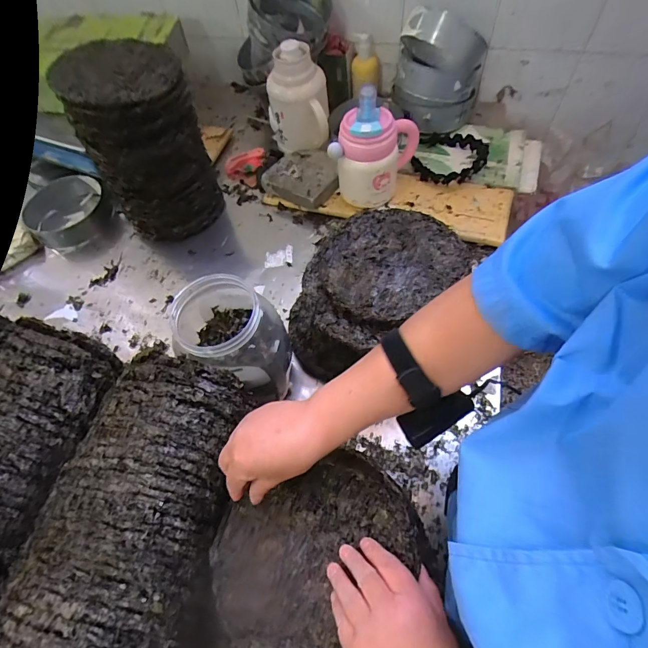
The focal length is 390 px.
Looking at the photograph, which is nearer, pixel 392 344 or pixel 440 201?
pixel 392 344

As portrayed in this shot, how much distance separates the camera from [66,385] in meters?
0.48

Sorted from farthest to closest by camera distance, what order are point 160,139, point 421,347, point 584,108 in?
point 584,108 > point 160,139 > point 421,347

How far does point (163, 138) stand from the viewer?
0.65m

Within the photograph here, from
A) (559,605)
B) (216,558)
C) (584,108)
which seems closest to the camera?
(559,605)

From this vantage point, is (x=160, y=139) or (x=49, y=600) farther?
(x=160, y=139)

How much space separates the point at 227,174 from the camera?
91.1 cm

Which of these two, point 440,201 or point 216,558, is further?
point 440,201

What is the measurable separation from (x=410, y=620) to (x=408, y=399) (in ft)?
0.54

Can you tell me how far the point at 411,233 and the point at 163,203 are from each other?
0.47m

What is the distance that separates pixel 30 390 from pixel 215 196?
1.710ft

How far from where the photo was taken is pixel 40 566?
1.206 feet

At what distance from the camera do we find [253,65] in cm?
87.9

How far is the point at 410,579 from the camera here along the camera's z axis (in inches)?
12.76

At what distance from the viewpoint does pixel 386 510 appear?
382 millimetres

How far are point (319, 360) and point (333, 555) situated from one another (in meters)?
0.29

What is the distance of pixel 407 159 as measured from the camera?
2.725ft

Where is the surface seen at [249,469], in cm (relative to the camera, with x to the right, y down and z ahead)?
(-6.7, 13.1, 35.4)

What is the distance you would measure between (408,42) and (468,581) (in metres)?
0.92

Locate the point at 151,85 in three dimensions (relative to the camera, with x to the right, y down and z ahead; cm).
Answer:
(-26.6, -36.8, 60.8)

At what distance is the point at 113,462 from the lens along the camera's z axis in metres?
0.40

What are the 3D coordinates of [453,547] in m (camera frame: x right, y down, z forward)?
(0.089, 0.154, 0.271)

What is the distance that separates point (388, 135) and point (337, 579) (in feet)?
2.21
